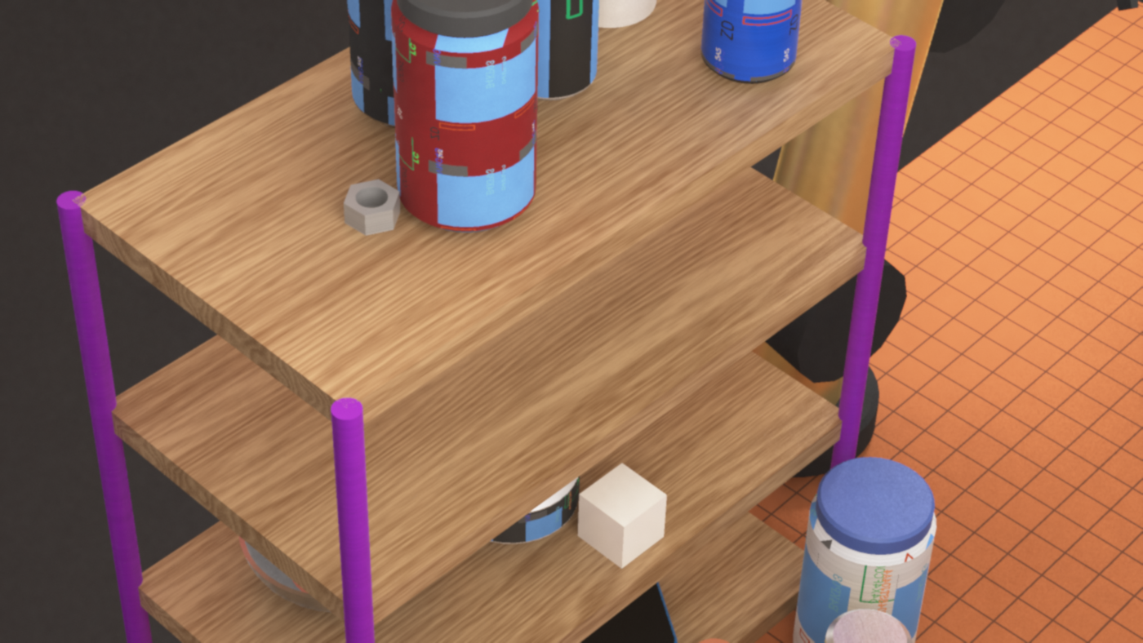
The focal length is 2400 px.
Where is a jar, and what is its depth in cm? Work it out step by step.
Position in the image: (865, 546)
Edge pixels: (805, 546), (929, 562)
Span in the image = sqrt((929 - 805)**2 + (562 - 546)**2) = 125 px
Actual span ~ 8.0 cm
Distance = focal length * actual span / span in the image = 2400 * 8.0 / 125 = 153.6 cm
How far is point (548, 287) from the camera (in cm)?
120.9
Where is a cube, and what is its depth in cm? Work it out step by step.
Position in the image: (621, 515)
Edge pixels: (586, 488), (656, 541)
Span in the image = sqrt((656 - 586)**2 + (541 - 488)**2) = 88 px
Actual span ~ 5.6 cm
Distance = focal length * actual span / span in the image = 2400 * 5.6 / 88 = 152.7 cm
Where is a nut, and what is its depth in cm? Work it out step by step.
Position in the image: (375, 199)
Edge pixels: (344, 207), (399, 207)
Span in the image = 399 - 344 = 55 px
Actual span ~ 2.8 cm
Distance = focal length * actual span / span in the image = 2400 * 2.8 / 55 = 122.2 cm
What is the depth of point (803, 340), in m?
1.639
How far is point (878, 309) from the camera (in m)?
1.674
